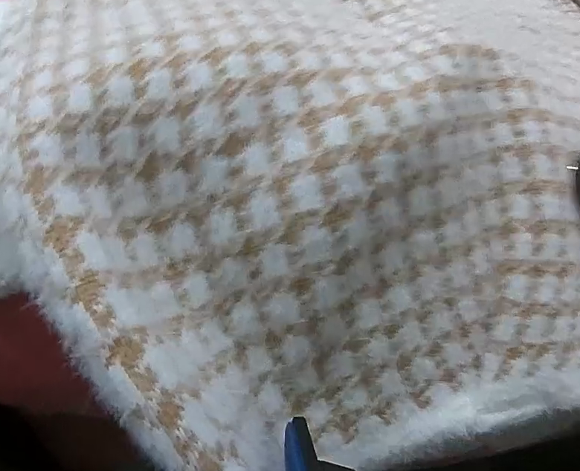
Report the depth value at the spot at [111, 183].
Close to 4.3in.
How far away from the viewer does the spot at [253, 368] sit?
Approximately 4.4in.
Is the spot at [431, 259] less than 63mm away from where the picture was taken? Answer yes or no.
no
